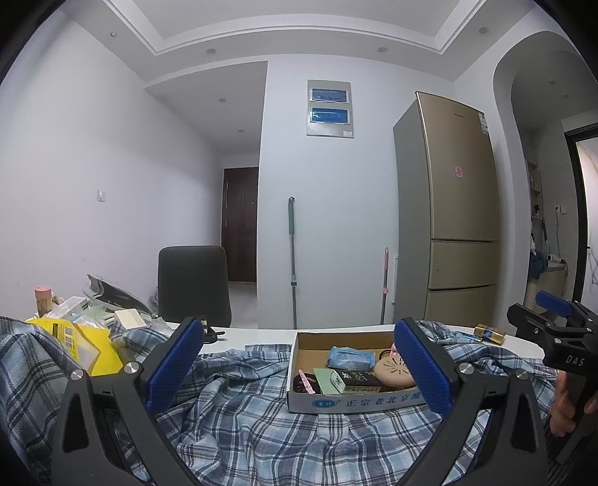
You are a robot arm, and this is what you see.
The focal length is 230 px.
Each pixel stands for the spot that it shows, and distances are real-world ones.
What is the distance between pixel (x=114, y=203) and pixel (x=366, y=188), measured point to point?
1.98 m
What is the distance between pixel (x=406, y=158) and pixel (x=185, y=267), measured point to point?
1.39 m
What is the distance between pixel (x=268, y=288) and pixel (x=381, y=217), measured point to point?
0.89 m
Give me the depth of pixel (x=114, y=203).
1.42 m
